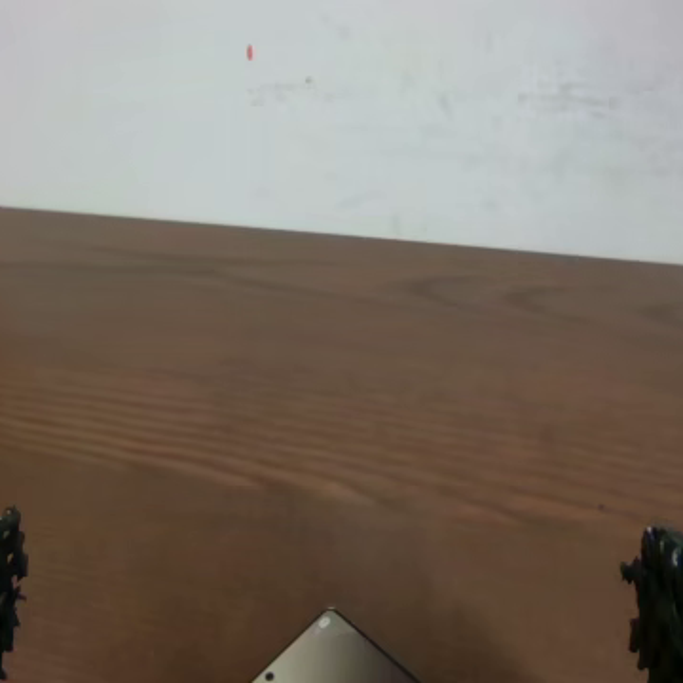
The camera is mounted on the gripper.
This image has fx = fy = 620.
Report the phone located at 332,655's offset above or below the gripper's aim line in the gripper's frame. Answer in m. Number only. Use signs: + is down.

0.15

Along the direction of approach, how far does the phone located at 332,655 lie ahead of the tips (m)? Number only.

0.09

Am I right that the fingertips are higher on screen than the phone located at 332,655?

yes

